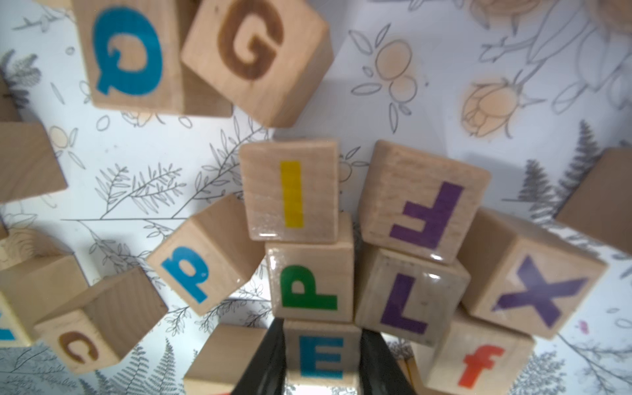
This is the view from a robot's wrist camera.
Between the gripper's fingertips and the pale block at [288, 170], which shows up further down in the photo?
the gripper's fingertips

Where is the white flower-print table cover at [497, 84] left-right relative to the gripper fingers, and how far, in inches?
right: 2.5 inches

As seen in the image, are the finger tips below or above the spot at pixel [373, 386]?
above

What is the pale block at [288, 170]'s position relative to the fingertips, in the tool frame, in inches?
left: 0.4 inches, up: 2.6 inches and back: 0.1 inches

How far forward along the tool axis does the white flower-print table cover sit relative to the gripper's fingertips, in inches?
1.0 inches

